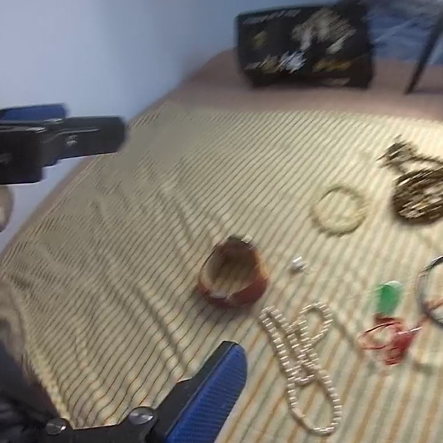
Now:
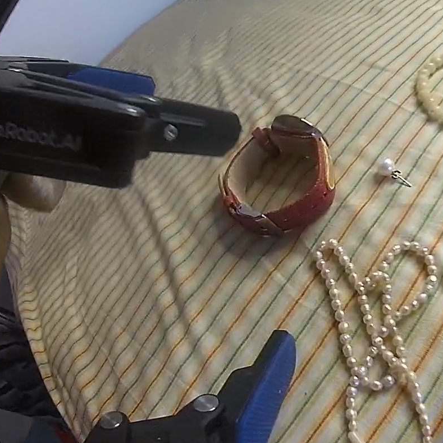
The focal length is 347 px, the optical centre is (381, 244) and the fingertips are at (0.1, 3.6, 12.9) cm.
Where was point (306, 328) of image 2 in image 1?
[260, 357]
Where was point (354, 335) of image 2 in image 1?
[288, 357]
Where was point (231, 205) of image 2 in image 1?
[205, 293]
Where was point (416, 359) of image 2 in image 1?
[325, 364]
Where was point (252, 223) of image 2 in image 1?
[220, 302]
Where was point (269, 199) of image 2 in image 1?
[229, 287]
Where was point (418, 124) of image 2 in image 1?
[315, 234]
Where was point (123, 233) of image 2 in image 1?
[125, 315]
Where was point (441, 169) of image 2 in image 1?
[330, 260]
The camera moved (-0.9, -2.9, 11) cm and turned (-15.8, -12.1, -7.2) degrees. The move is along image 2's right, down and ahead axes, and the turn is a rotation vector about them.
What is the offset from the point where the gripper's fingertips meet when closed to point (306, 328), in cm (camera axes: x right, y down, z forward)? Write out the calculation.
Match in image 1: (260, 357)
Lens distortion: too large to triangulate
Depth by eye ≈ 13.6 cm
Right of the camera ≈ -3.1 cm
Down from the camera ≈ 3.4 cm
Offset = (right, down, depth) - fingertips = (-3.1, 3.4, 13.6) - (0.1, 3.6, 12.9) = (-3.2, -0.2, 0.7) cm
If I closed now, would that point be between the fingertips? maybe
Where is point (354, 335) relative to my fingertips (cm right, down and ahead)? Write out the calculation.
Match in image 1: (288, 357)
Lens distortion: too large to triangulate
Depth by eye ≈ 13.3 cm
Right of the camera = (x - centre x) × depth / focal length = (354 - 381) × 13.3 / 347 = -1.0 cm
Down from the camera = (y - centre y) × depth / focal length = (335 - 244) × 13.3 / 347 = 3.5 cm
Offset = (right, down, depth) - fingertips = (-1.0, 3.5, 13.3) - (0.1, 3.6, 12.9) = (-1.1, -0.1, 0.4) cm
If I closed now, would that point be between the fingertips? yes
